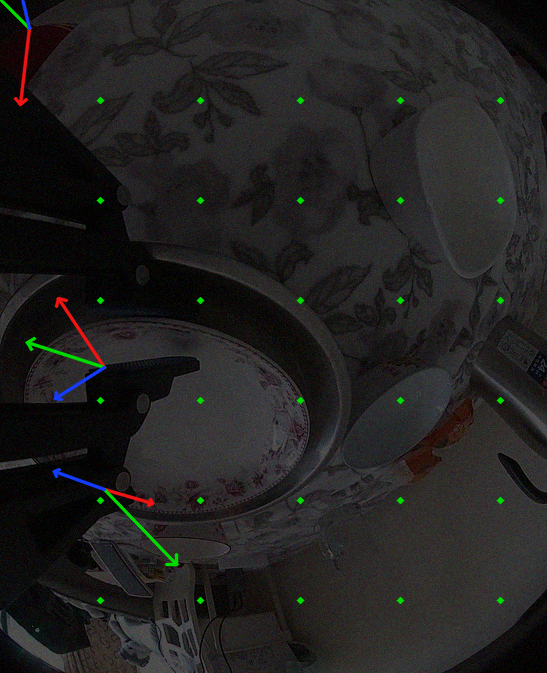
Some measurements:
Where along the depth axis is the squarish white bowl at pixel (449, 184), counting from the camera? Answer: 6 inches
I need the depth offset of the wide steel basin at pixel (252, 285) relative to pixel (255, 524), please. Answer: -8 inches
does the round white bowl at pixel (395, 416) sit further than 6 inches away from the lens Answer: Yes
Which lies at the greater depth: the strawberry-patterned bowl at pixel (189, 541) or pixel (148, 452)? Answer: The strawberry-patterned bowl at pixel (189, 541)
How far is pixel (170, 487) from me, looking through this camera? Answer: 7 inches
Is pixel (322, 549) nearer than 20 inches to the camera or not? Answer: Yes
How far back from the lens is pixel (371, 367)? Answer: 8 inches
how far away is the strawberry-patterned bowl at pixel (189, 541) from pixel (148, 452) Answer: 6 inches
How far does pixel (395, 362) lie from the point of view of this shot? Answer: 7 inches
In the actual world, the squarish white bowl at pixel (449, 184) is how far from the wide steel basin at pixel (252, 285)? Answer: 8 inches
